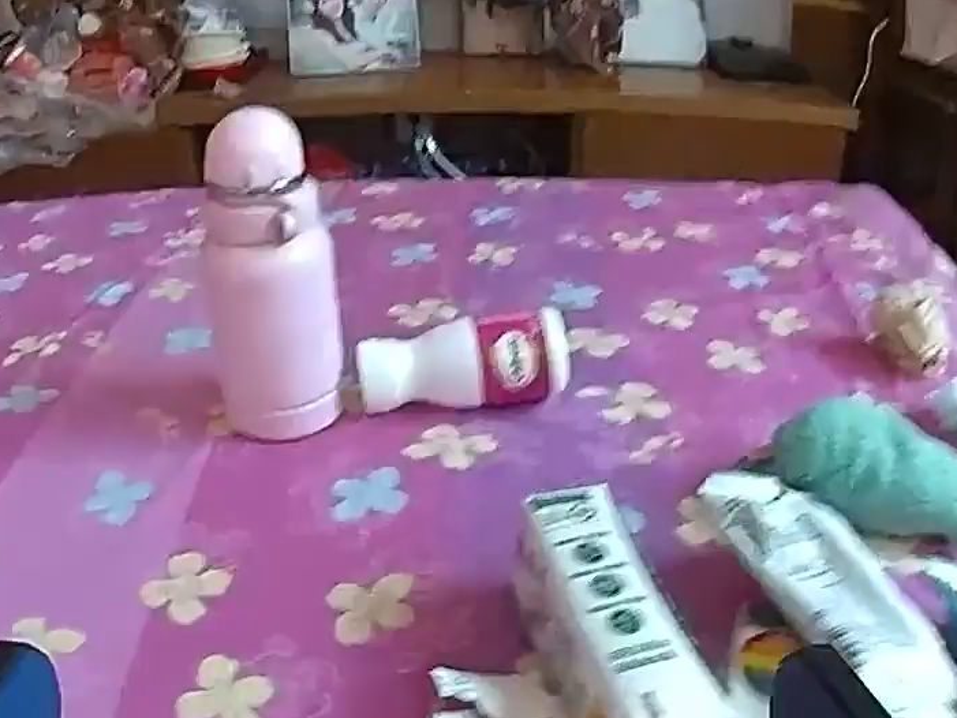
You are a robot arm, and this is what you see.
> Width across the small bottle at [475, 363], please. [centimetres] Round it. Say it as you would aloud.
Four centimetres
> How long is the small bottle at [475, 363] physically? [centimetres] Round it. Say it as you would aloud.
Ten centimetres
